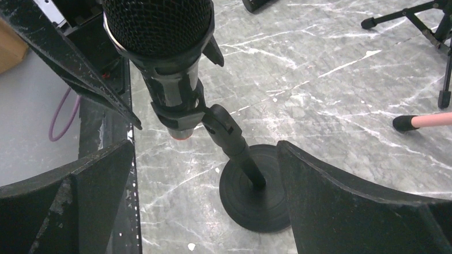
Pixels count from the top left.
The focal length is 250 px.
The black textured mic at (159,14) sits 7.8 cm from the gripper's fingertips.
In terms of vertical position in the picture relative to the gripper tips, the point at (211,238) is further down.
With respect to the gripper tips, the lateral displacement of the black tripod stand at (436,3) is 28.3 cm right.
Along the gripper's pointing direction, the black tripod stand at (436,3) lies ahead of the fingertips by 22.3 cm.
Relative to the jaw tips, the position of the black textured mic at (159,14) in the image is higher.
